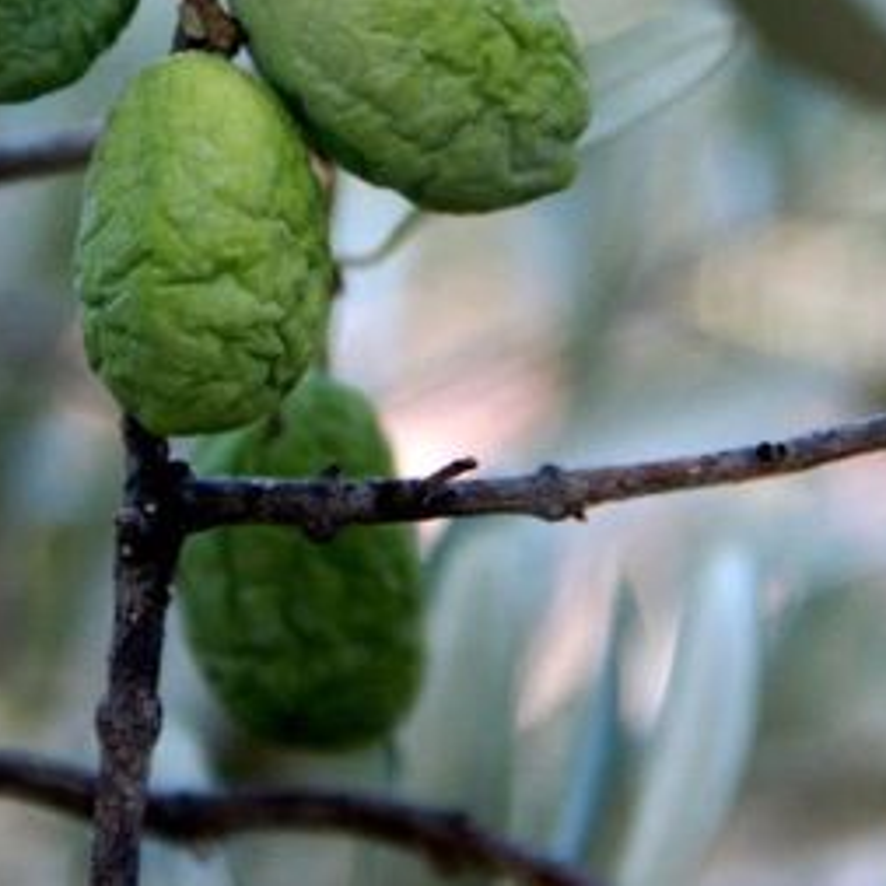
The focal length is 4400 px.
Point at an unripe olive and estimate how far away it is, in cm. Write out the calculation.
Pixel: (201, 250)
Edges: (197, 54), (204, 432)
Span in pixels = sqrt((204 - 197)^2 + (432 - 54)^2) = 378 px
Physical span ≈ 2.0 cm
Depth = focal length * physical span / span in pixels = 4400 * 2.0 / 378 = 23.3 cm
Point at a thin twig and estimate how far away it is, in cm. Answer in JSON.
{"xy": [737, 464], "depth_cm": 23.8}
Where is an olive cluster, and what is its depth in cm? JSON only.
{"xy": [236, 176], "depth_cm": 23.2}
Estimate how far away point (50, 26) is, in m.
0.242
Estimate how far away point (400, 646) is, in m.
0.280
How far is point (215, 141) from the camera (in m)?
0.233
